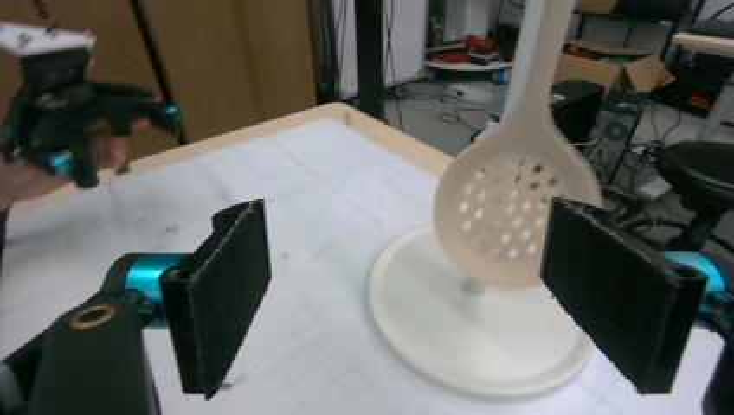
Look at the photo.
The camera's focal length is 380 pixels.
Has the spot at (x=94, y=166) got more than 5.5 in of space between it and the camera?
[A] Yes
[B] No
[A]
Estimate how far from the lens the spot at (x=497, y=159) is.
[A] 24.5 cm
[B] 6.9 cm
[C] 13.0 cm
[A]
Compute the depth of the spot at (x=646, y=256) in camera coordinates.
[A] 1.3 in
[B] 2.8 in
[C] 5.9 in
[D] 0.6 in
[B]
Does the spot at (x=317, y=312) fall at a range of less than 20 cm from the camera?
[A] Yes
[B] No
[B]
